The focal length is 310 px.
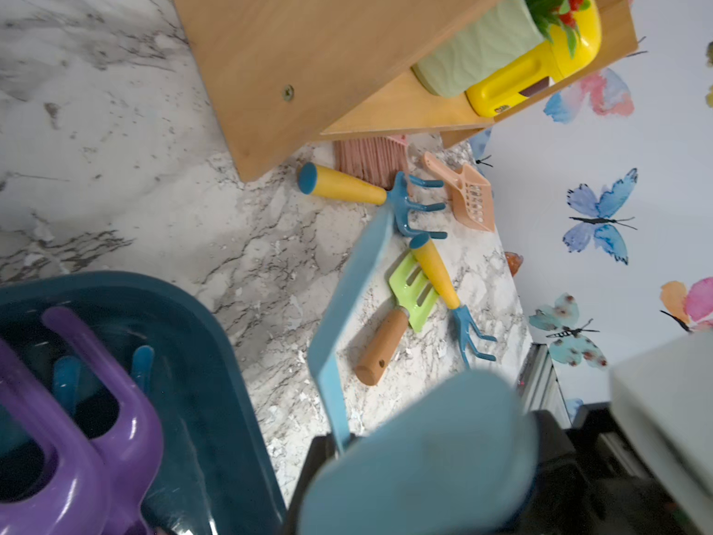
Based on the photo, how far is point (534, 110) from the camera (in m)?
0.57

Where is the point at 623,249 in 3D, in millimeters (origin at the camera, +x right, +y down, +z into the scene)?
(464, -29, 577)

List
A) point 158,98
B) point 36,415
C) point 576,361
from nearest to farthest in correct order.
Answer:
point 36,415 → point 158,98 → point 576,361

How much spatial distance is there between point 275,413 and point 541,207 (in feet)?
1.98

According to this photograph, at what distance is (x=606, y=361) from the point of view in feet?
2.15

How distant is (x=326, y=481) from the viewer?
70mm

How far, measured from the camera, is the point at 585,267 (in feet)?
2.02

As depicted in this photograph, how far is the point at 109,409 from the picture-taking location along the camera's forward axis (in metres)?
0.15

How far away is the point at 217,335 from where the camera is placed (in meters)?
0.14

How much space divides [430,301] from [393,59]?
10.98 inches

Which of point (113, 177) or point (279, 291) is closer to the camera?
point (113, 177)

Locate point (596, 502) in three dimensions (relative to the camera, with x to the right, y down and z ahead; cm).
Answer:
(8.7, 8.0, 11.7)

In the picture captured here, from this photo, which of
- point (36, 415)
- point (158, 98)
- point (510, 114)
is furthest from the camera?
point (510, 114)

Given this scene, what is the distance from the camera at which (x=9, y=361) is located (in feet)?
0.37

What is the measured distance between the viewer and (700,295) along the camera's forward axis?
21.63 inches

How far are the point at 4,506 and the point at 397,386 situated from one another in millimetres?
283

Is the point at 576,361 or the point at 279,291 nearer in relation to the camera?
the point at 279,291

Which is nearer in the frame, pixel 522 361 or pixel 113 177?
pixel 113 177

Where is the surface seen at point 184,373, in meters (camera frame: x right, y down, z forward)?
(-0.098, 0.057, 0.170)

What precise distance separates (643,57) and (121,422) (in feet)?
2.36

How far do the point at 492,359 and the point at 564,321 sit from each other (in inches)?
10.95

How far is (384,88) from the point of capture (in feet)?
0.86

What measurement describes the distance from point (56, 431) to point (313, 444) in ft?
0.39
